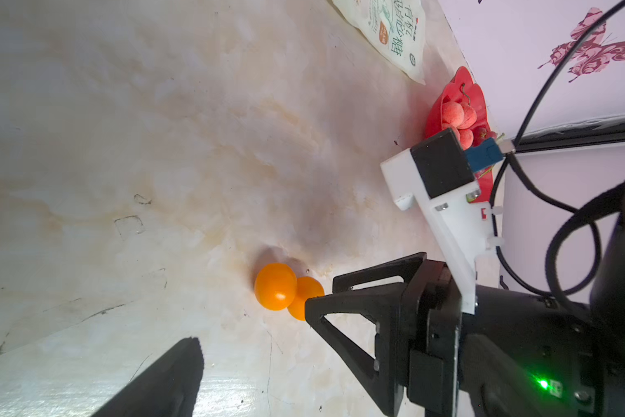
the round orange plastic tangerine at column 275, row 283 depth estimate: 20.0 centimeters
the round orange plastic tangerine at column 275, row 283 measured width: 3.1 centimeters
